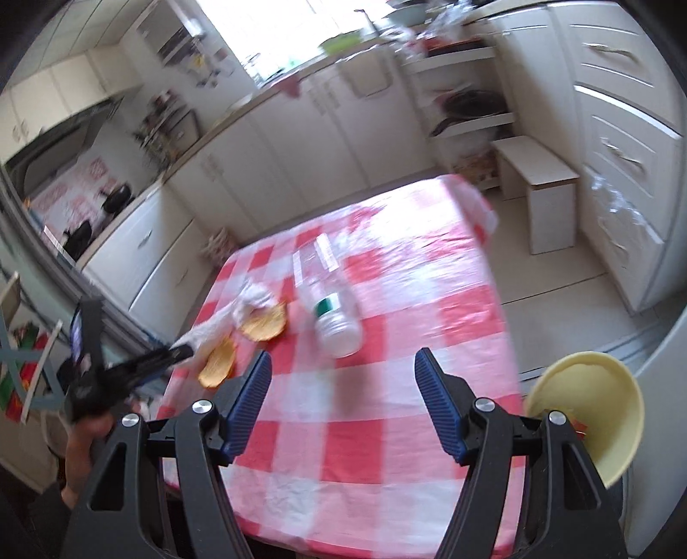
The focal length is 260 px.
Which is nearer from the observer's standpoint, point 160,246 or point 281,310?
point 281,310

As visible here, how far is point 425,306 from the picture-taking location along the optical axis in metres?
0.254

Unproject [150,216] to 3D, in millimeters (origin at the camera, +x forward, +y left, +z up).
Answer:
(1190, 1126, 413)

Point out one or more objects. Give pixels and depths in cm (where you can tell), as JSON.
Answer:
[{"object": "peels", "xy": [264, 323], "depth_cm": 34.5}, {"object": "yellow bin", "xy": [588, 413]}, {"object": "bottle", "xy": [332, 310], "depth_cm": 24.5}]

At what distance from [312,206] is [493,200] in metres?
0.934

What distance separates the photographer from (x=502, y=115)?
70.2cm

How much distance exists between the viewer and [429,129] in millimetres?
980

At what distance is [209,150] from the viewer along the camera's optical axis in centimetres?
116.9

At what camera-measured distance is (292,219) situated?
149.1 cm

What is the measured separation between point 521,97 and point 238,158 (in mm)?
1343

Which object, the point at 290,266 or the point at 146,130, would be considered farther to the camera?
the point at 146,130

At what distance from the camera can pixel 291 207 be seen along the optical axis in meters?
1.431

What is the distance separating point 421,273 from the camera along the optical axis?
0.285 meters

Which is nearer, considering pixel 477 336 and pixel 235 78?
pixel 477 336

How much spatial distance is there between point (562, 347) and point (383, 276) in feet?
1.791

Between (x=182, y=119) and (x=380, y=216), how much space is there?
196.2 centimetres

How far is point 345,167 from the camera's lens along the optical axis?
3.990 feet

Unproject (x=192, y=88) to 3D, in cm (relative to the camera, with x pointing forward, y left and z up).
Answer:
(125.4, 109.2, 143.4)
